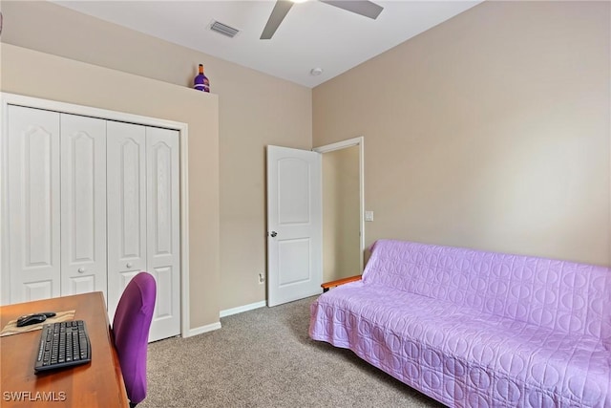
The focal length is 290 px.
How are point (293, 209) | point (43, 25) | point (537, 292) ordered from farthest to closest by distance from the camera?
point (293, 209), point (43, 25), point (537, 292)

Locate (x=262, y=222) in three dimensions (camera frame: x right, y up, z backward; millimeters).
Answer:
(-534, -223, -3551)

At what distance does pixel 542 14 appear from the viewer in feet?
6.62

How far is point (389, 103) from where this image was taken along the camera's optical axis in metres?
3.05

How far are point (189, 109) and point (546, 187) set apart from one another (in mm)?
3000

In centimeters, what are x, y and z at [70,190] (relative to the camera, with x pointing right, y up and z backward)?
(-179, 10, -219)

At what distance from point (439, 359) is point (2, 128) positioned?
317 cm

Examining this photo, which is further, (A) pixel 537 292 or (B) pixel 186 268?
(B) pixel 186 268

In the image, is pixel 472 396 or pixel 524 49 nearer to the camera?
pixel 472 396

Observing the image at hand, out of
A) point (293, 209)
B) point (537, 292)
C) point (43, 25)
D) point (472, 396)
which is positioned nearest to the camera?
point (472, 396)

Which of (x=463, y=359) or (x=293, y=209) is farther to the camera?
(x=293, y=209)

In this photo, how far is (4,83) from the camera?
77.7 inches

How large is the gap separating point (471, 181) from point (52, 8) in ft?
12.3

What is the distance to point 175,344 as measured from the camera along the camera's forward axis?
8.39ft

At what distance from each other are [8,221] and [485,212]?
3.49m

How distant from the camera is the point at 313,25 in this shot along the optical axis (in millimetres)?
2646

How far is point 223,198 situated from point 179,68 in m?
1.42

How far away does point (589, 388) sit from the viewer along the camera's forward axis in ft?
4.05

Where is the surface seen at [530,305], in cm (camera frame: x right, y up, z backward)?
(144, -65, -185)

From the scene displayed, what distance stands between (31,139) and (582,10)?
3.81 metres

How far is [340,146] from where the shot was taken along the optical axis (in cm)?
363

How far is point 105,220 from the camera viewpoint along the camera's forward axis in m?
2.34

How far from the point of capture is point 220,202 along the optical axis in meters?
3.23
